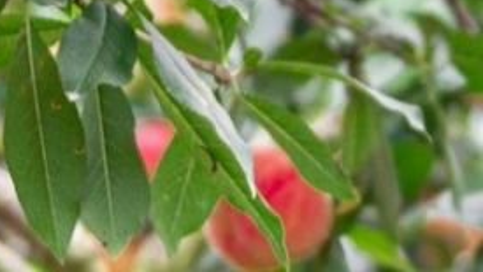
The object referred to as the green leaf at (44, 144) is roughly 91mm long.
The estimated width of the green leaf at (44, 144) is 30mm.
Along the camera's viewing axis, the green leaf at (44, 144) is 1110mm out.
